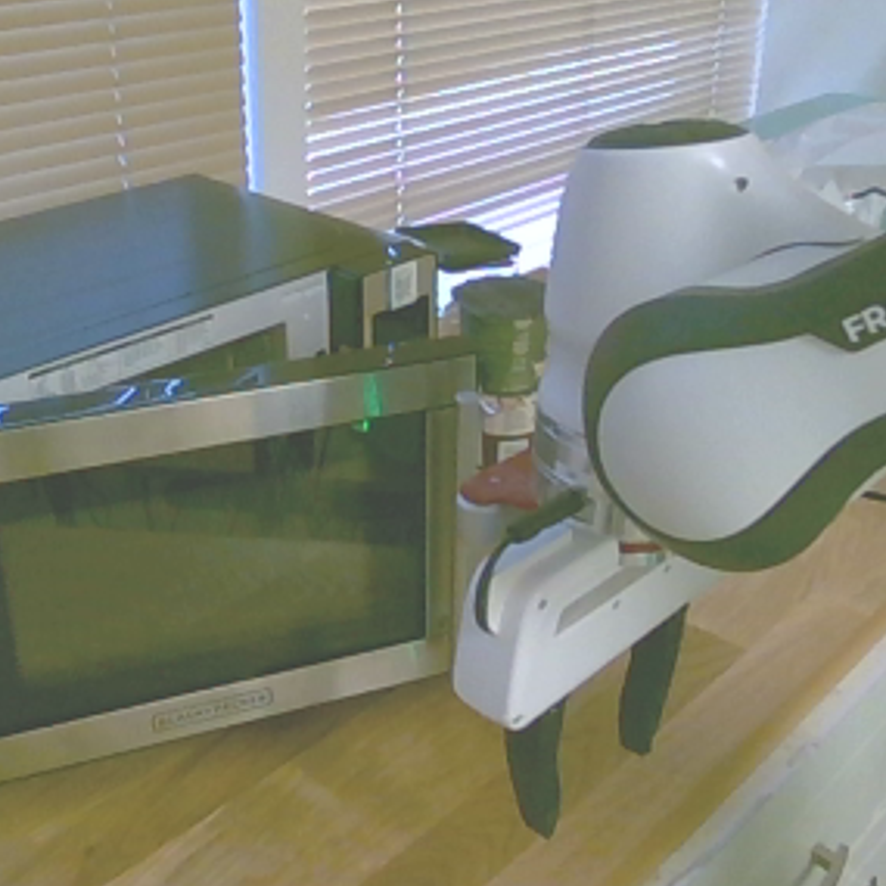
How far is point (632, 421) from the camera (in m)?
0.419
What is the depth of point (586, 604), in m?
0.563
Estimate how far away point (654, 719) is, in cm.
66.6
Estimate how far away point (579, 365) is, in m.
0.536
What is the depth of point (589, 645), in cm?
57.1
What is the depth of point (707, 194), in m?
0.493
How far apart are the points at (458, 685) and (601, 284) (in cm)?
19.0
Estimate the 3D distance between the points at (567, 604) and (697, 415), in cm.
17.5
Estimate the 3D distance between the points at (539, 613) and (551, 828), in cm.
15.1
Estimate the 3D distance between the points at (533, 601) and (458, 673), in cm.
5.6
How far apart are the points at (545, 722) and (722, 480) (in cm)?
22.1
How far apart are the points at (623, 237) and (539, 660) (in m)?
0.186
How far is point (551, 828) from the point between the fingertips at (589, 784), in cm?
5.0
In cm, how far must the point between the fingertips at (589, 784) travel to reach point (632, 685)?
5.7
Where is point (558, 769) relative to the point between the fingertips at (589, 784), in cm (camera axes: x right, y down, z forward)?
-2.5, -2.6, -5.6
